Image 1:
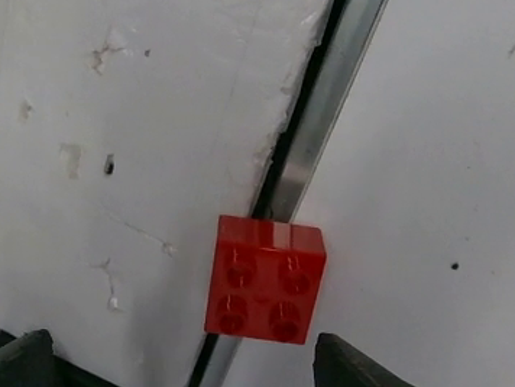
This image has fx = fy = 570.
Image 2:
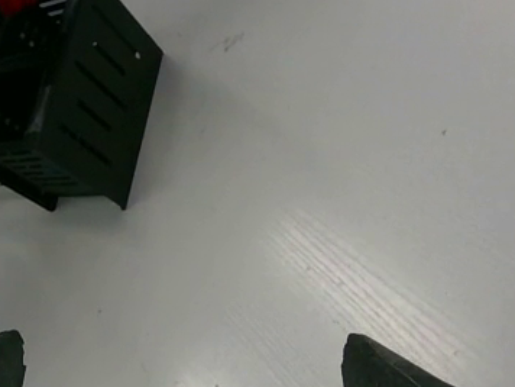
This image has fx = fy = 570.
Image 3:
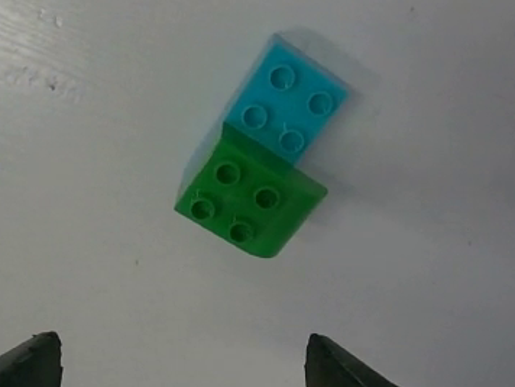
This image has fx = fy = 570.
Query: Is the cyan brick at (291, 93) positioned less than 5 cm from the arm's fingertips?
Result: nope
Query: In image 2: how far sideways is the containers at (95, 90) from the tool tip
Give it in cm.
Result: Estimate: 9.5 cm left.
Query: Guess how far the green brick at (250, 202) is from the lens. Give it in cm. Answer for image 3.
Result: Around 20.1 cm.
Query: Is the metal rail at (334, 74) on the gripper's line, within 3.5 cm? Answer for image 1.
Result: nope
